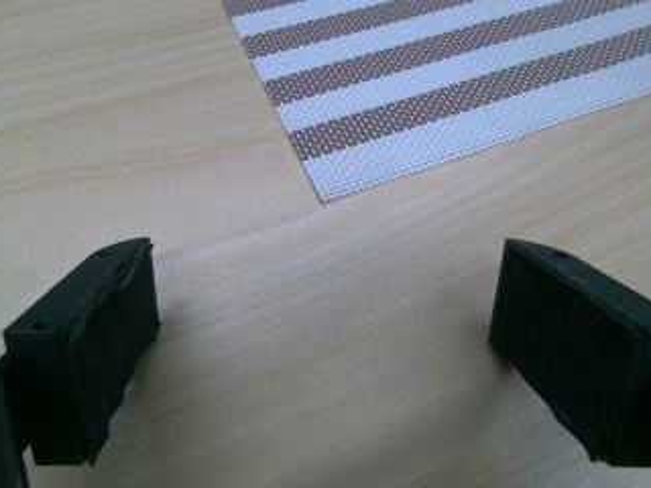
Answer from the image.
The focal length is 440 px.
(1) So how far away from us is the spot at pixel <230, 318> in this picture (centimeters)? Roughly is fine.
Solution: I'd estimate 10 centimeters.
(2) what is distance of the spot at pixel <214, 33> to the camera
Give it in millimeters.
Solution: 149 millimeters or so.
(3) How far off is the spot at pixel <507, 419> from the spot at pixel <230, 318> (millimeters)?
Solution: The distance is about 65 millimeters.
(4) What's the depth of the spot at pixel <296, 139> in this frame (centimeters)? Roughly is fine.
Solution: I'd say 13 centimeters.
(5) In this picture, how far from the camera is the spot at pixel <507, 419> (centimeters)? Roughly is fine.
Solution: I'd say 10 centimeters.
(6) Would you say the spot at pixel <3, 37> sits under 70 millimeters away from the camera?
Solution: nope
